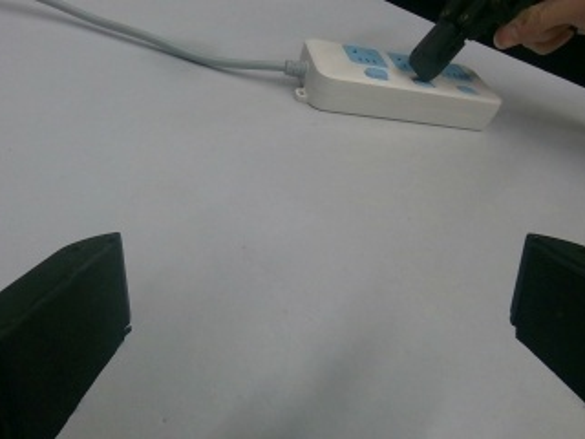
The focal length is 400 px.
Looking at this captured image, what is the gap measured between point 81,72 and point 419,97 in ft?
0.829

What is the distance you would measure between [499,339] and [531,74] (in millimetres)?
426

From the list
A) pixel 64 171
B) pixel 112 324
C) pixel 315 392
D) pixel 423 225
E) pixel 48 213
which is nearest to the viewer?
pixel 112 324

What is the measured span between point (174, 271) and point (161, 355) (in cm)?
4.0

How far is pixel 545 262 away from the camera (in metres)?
0.081

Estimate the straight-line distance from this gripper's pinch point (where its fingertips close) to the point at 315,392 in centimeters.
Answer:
7.3

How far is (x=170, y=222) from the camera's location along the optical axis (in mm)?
199

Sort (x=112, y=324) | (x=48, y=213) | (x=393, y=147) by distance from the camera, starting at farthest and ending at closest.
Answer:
1. (x=393, y=147)
2. (x=48, y=213)
3. (x=112, y=324)

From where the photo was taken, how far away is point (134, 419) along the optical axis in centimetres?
13.4

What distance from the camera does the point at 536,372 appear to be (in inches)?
7.30

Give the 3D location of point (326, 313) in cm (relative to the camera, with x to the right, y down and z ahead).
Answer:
(1.5, 4.3, 18.2)

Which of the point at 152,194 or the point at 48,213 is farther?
the point at 152,194

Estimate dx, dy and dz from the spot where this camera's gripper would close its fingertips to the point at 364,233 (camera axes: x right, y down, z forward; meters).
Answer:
(0.034, 0.000, 0.112)

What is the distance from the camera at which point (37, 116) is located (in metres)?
0.233

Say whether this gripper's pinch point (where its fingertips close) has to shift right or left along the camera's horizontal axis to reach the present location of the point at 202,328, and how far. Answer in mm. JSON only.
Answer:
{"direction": "left", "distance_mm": 44}

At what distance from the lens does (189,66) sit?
1.029 feet

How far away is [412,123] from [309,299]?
207 mm

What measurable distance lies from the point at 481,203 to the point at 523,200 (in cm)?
4.1

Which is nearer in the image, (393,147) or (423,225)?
(423,225)

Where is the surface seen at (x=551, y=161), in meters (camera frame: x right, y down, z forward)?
(0.220, -0.049, 0.340)

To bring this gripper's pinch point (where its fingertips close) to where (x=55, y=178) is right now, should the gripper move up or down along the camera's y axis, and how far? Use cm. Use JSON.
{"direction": "up", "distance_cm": 2.9}

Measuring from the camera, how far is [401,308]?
0.194m

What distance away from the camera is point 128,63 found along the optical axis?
29.8 centimetres

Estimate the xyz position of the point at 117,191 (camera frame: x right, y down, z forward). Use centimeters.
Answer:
(-9.2, -1.5, 20.5)

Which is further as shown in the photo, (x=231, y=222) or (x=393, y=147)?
(x=393, y=147)

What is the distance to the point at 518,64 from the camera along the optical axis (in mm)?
508

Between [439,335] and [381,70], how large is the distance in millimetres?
219
